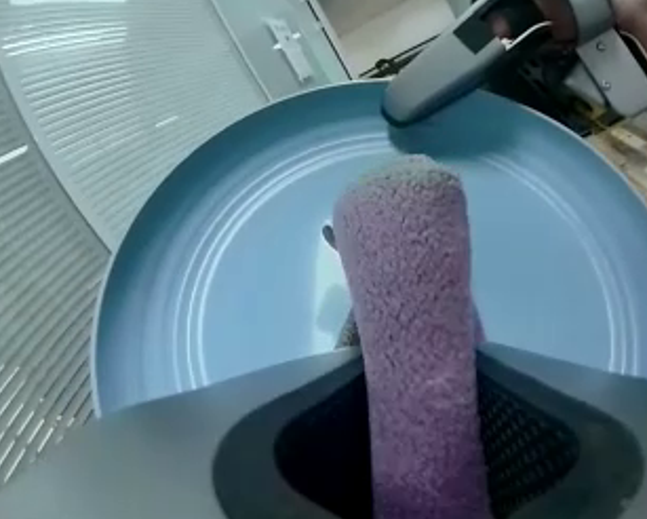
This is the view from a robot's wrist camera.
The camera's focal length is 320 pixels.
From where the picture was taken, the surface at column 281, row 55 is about 5.8 feet away.
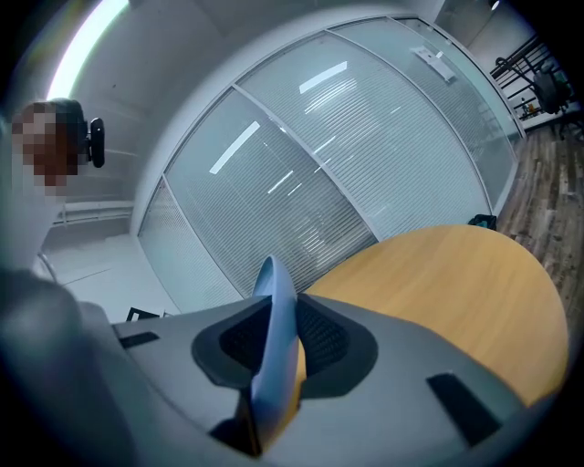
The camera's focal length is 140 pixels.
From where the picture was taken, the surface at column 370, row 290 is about 1.4 feet away.
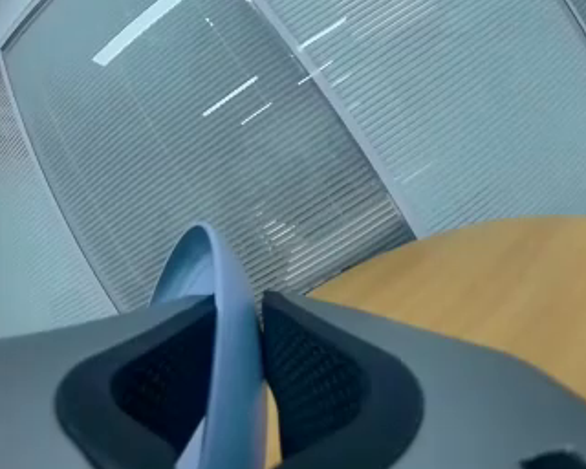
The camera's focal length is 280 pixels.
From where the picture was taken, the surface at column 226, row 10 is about 2.3 feet away.
